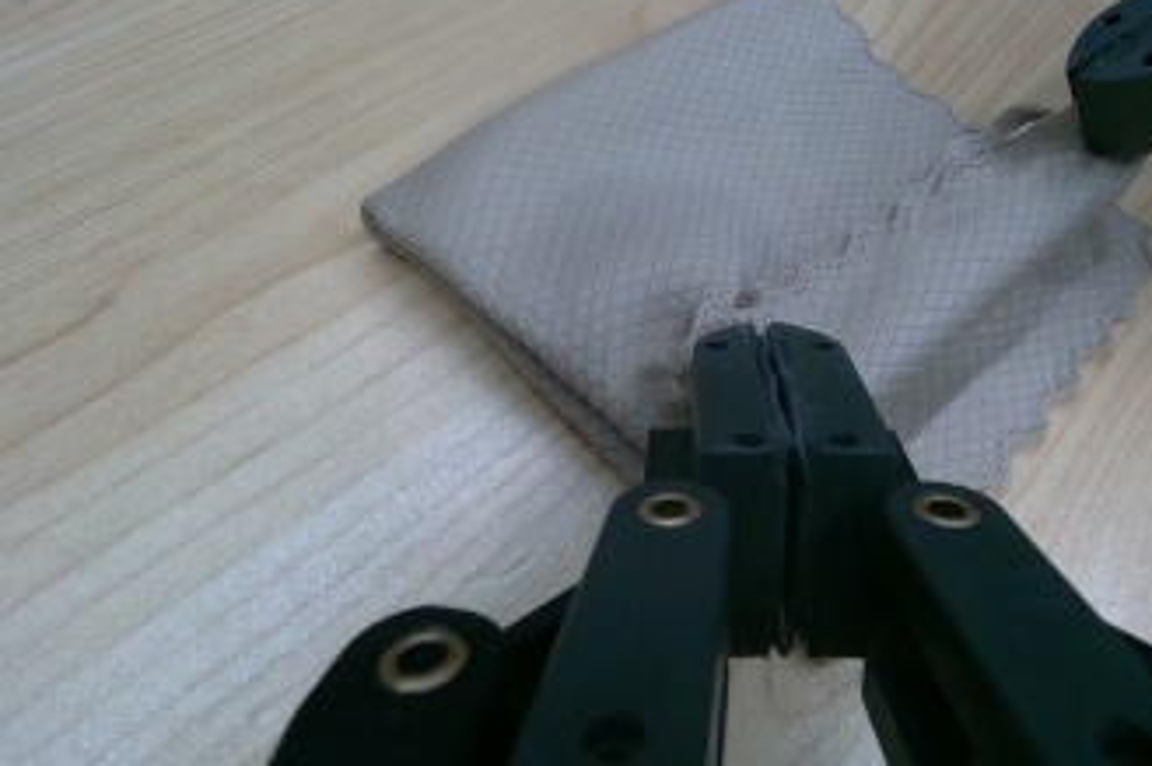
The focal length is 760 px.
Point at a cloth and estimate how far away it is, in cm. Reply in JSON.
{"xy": [730, 180], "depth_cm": 16.0}
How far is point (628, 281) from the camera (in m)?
0.12
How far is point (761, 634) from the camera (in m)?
0.08
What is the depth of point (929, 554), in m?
0.07
